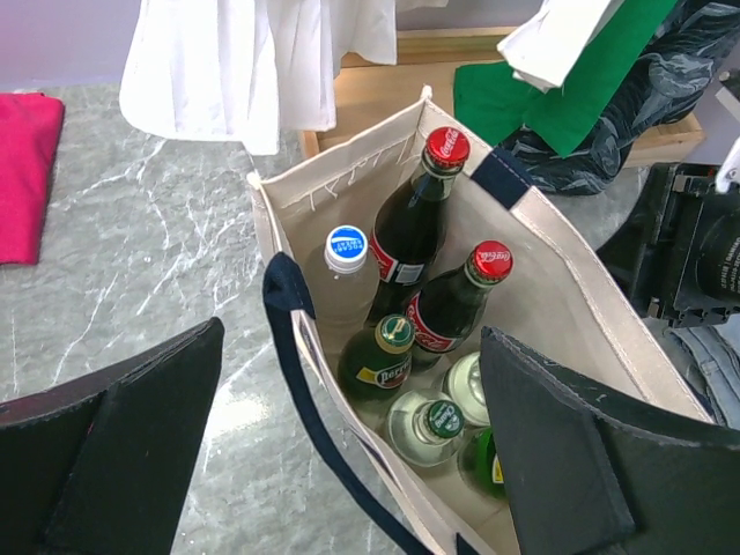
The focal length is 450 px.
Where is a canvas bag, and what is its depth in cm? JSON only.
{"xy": [561, 305], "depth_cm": 34.5}
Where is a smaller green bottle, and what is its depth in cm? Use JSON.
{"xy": [374, 367], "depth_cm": 37.1}
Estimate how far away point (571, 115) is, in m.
0.43
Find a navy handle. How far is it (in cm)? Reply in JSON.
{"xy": [283, 288], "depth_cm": 25.4}
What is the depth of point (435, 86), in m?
0.67
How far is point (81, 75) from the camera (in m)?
0.60
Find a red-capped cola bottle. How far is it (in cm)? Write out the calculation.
Pixel: (445, 311)
Edges: (430, 279), (475, 325)
Span in the image = √((475 - 430)² + (325 - 279)²) = 64 px
Real span ≈ 5.2 cm
Depth = focal length × real span / span in the image = 450 × 5.2 / 64 = 36.6 cm
